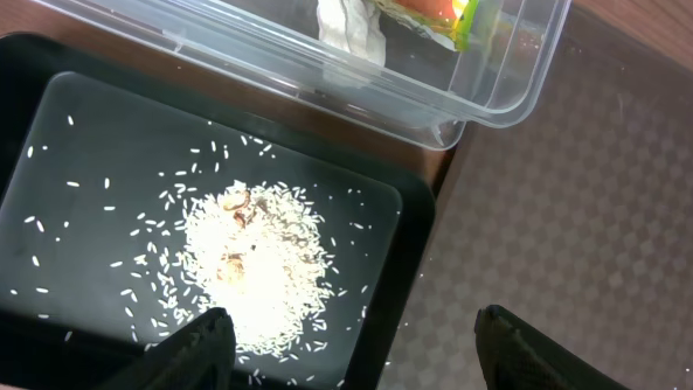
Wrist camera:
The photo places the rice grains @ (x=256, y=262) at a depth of 26 cm.
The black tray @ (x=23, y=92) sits 23 cm from the camera.
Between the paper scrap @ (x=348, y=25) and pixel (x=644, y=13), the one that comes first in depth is the paper scrap @ (x=348, y=25).
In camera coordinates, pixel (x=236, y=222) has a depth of 26 cm.
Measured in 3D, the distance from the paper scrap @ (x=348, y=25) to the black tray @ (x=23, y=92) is 20 cm.
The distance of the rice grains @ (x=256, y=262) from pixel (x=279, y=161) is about 7 cm.
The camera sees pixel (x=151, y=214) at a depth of 25 cm.
